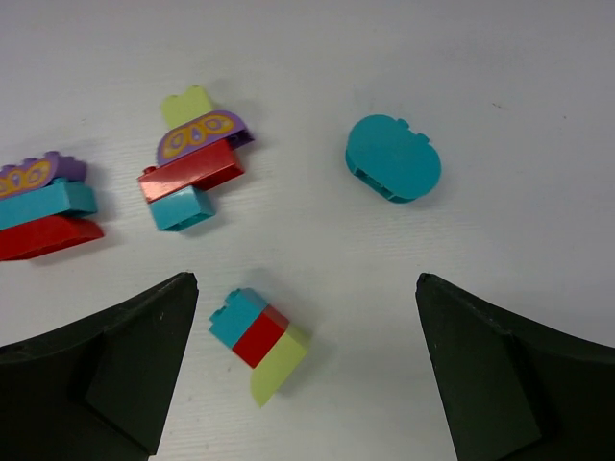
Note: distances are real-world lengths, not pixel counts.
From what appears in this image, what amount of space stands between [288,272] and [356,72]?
0.494 feet

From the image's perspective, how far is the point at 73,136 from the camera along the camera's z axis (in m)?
0.280

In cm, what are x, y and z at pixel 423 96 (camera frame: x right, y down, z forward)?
(8.4, -9.4, 26.7)

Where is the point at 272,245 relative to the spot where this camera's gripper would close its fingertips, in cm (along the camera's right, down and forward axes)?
(-2.2, -0.9, 12.0)

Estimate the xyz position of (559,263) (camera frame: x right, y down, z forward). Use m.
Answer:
(0.175, 0.024, 0.257)

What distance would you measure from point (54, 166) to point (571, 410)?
0.948 feet

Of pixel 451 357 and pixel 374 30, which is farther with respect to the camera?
pixel 374 30

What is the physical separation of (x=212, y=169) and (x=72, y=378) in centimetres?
18.2

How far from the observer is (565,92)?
0.261 meters

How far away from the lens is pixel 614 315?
25.3cm

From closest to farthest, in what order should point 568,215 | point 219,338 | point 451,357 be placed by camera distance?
point 451,357 → point 219,338 → point 568,215

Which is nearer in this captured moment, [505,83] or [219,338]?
[219,338]

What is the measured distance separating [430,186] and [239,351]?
0.157m

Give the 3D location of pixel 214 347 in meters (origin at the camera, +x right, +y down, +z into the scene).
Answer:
(-0.063, 0.084, 0.268)

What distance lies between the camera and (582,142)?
25.9 cm

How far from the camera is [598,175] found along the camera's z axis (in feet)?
0.846

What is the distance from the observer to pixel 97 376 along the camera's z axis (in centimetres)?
8.2

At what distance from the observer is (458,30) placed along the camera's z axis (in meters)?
0.268

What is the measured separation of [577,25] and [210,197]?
28.5 cm

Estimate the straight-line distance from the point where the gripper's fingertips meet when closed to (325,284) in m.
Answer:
0.119

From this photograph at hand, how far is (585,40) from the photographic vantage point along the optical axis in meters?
0.262

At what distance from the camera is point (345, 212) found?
26.7cm

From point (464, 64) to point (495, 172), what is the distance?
8.0 cm

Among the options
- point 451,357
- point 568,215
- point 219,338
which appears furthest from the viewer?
point 568,215

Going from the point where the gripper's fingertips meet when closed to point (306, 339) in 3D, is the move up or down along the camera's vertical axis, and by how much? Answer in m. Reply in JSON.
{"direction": "down", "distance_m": 0.054}

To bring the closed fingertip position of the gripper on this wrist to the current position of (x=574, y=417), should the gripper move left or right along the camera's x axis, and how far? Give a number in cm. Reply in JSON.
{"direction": "right", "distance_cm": 4.4}
